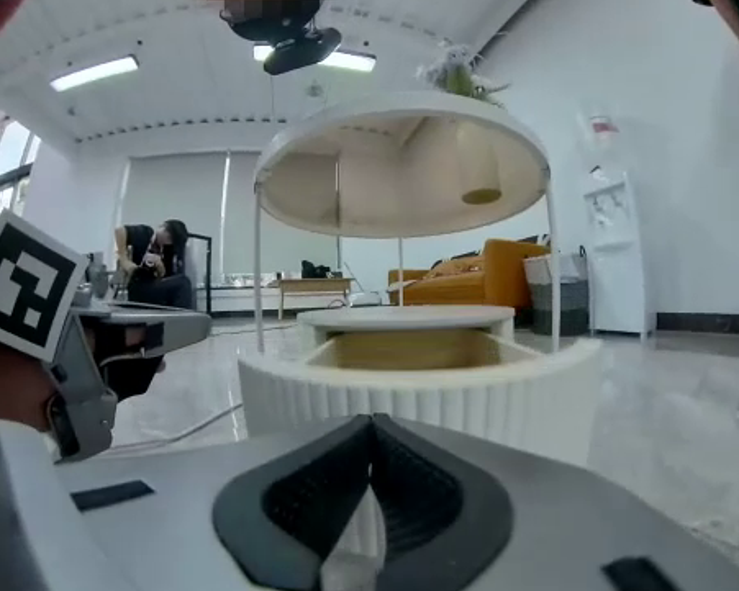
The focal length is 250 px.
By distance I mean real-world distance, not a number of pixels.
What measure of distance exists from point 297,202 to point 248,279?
10.799 feet

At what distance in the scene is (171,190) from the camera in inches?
118.71

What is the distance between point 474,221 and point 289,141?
536 mm

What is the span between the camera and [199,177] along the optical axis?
312.2 cm

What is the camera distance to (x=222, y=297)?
308.3cm

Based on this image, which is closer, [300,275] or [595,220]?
[595,220]

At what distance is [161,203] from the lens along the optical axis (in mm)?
2983

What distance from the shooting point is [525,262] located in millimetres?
1246

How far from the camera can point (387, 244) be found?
372.0cm

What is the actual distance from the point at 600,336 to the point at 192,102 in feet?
15.569

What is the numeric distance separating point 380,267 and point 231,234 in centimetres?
224.9

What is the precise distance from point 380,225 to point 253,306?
2988 mm

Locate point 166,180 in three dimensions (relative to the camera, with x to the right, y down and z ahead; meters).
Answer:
(-3.082, -1.735, 2.982)

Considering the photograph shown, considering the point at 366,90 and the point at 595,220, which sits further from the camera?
the point at 366,90

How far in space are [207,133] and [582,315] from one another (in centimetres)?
475.7

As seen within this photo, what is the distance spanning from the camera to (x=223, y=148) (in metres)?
3.071

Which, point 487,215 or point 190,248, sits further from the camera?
point 190,248

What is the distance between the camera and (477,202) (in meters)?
0.545

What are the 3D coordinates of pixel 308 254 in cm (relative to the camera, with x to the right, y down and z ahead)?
(-89.9, -60.7, 360.5)

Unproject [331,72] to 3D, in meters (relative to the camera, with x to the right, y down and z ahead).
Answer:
(-0.458, -2.606, 2.326)

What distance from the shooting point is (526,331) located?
1.292m

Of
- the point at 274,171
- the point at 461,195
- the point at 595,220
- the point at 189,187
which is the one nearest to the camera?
the point at 274,171

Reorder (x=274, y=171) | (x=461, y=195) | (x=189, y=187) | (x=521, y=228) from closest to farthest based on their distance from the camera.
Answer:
(x=274, y=171) < (x=461, y=195) < (x=521, y=228) < (x=189, y=187)
